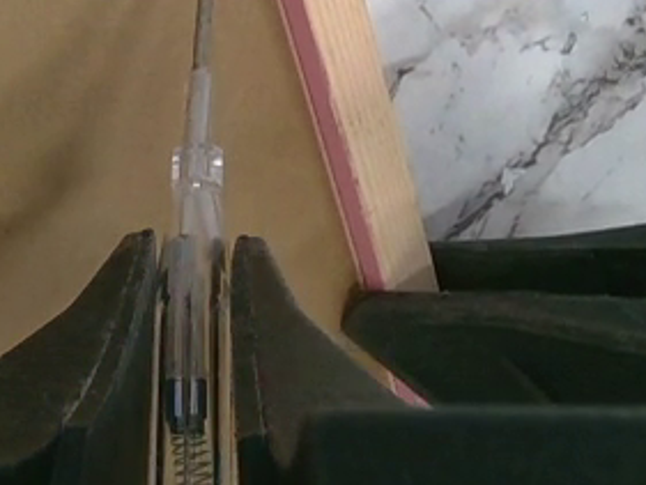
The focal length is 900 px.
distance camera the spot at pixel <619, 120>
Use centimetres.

28.5 centimetres

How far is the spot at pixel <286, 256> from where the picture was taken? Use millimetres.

209 millimetres

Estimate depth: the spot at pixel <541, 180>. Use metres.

0.270 metres

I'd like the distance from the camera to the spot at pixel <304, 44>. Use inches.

7.6 inches

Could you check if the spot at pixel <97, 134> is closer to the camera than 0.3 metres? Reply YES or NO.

YES

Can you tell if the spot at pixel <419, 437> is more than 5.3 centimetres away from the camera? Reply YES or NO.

NO

